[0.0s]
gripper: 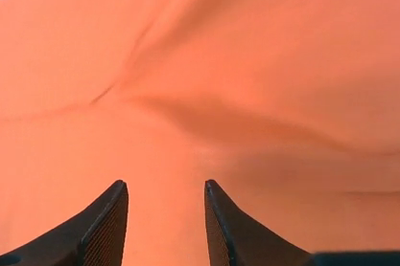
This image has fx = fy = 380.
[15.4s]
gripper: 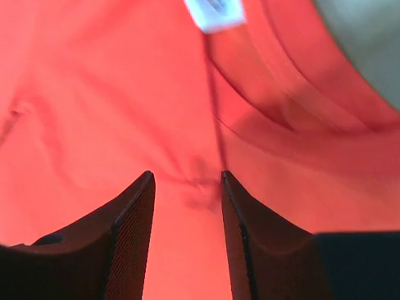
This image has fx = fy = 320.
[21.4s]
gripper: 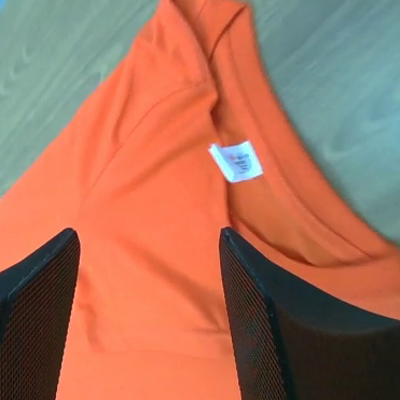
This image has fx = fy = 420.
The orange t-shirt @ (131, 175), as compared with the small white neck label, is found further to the left in the image.
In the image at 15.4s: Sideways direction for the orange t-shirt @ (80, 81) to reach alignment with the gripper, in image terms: right.
